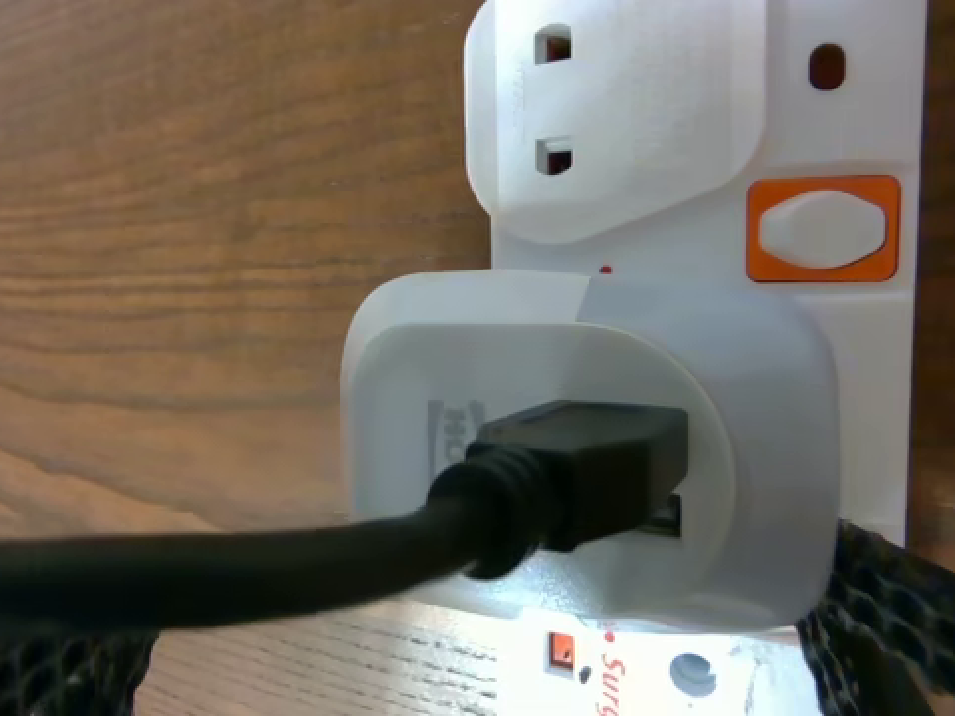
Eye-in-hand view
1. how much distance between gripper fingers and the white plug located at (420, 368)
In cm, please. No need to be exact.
3 cm.
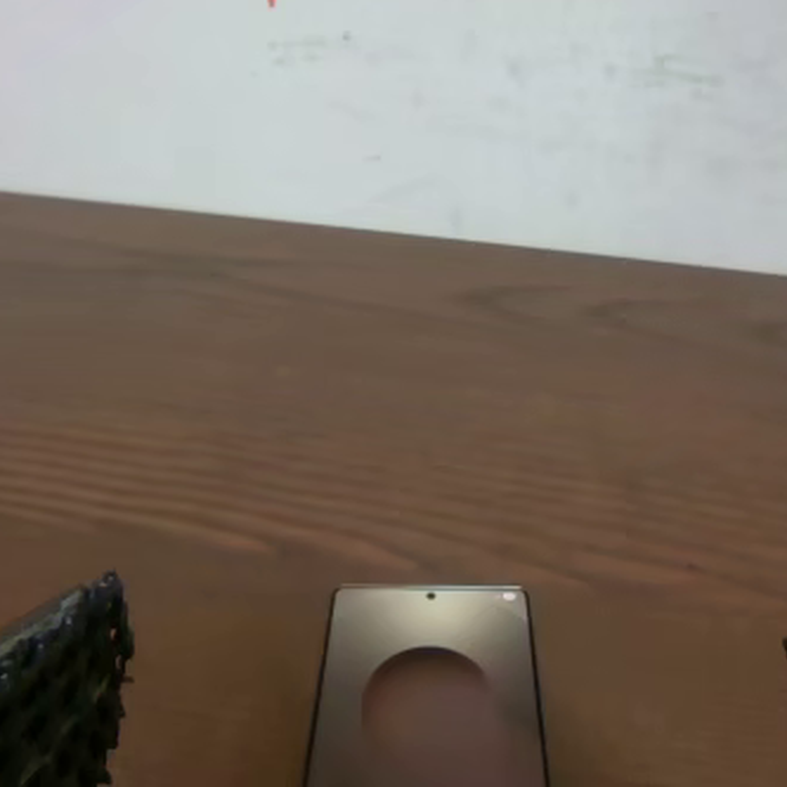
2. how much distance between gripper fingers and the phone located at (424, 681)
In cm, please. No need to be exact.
20 cm.
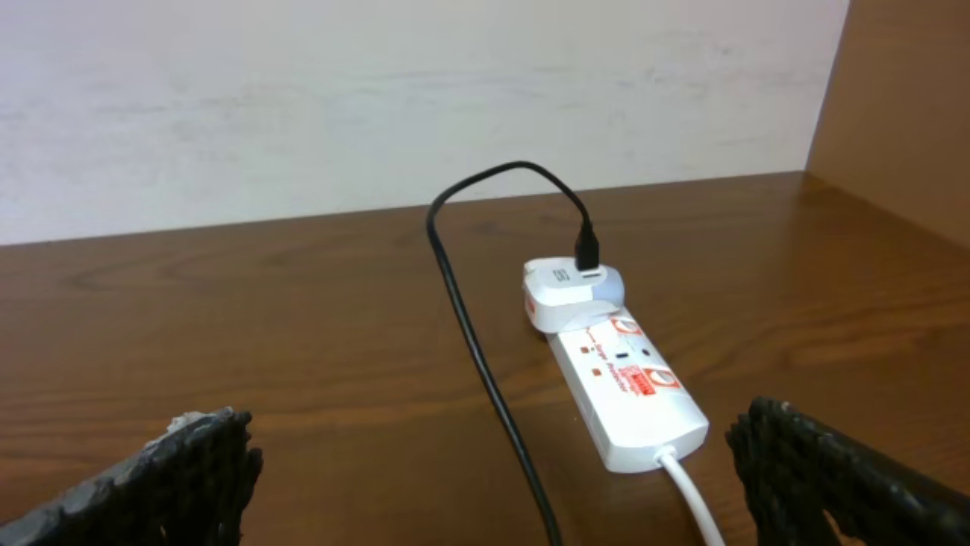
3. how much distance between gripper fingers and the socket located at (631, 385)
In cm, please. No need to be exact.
23 cm.
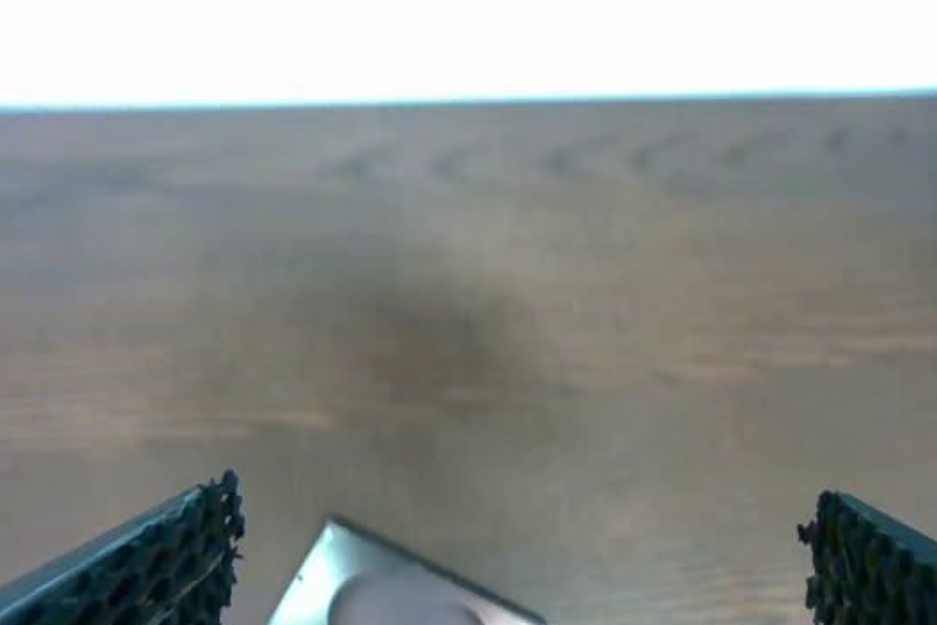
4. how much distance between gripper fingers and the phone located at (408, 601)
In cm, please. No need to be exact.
32 cm.
